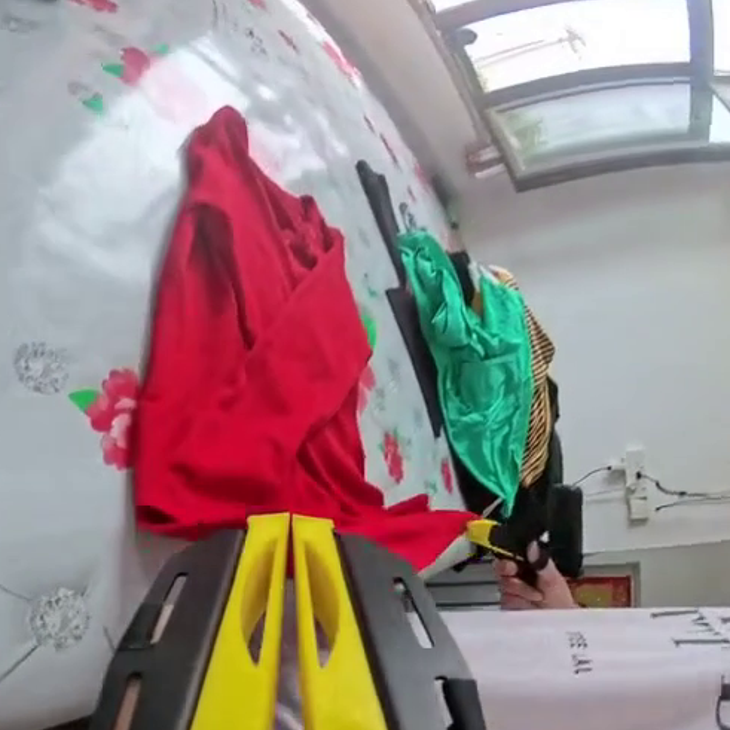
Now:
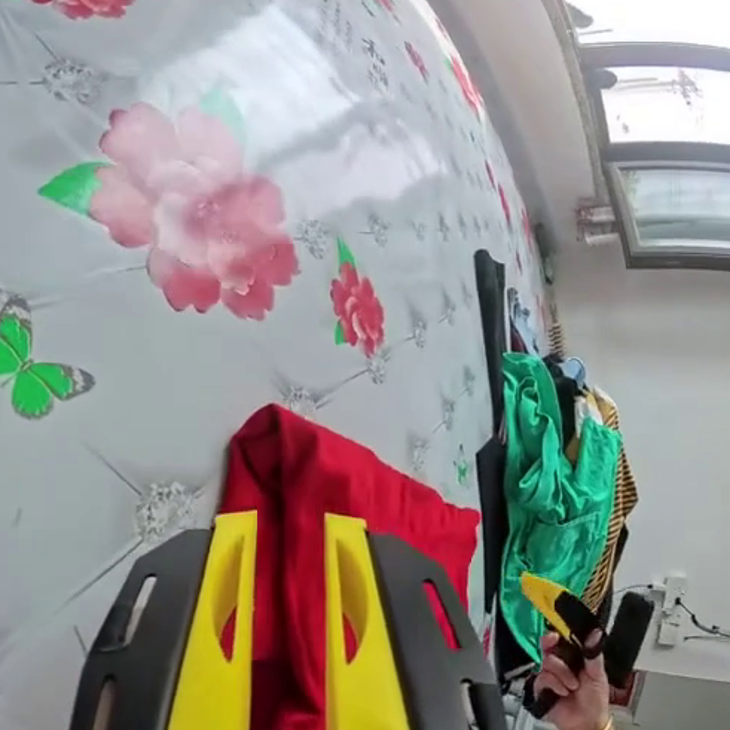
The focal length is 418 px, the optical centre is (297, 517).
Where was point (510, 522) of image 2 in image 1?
[437, 363]
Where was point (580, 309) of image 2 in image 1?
[487, 243]
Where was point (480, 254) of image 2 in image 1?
[361, 165]
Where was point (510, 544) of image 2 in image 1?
[443, 383]
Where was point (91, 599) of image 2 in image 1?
[130, 198]
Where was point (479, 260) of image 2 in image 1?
[360, 170]
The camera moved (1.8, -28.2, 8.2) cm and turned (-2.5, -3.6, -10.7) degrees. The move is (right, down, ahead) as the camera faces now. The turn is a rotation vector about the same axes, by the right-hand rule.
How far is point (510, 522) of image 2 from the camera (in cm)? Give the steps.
In image 1: (437, 363)
Lens distortion: too large to triangulate
Depth by eye ~ 63.7 cm
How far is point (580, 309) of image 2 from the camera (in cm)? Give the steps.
In image 1: (487, 243)
Lens distortion: too large to triangulate
Depth by eye ~ 145.6 cm
